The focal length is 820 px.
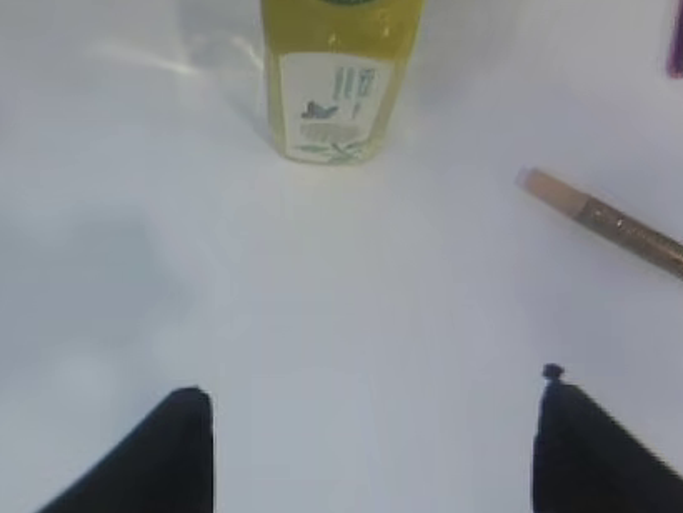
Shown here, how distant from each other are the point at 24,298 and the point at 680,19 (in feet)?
1.242

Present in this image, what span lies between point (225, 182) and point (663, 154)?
234mm

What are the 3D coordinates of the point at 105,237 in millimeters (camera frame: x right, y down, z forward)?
(-117, -10, 409)

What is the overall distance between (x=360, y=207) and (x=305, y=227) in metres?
0.030

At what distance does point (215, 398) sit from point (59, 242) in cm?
10.9

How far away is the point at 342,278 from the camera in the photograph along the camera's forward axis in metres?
0.412

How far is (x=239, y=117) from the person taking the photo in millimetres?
427

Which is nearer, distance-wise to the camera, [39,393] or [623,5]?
[39,393]

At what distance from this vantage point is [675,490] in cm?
8.9

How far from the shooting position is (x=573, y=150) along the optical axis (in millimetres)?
435

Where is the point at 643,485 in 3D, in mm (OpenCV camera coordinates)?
(33, 25, 90)

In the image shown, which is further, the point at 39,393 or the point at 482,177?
the point at 482,177

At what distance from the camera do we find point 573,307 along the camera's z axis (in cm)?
41.6

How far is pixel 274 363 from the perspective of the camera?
1.317 ft

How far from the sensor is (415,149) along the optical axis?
0.429 m

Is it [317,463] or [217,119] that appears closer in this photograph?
[317,463]

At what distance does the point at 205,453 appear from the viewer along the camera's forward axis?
11.4 cm

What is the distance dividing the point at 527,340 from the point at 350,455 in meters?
0.105

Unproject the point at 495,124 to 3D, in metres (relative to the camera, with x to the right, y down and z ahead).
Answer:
(0.083, -0.071, 0.435)

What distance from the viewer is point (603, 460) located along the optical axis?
9.5 centimetres

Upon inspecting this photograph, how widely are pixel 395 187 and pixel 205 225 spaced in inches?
3.91
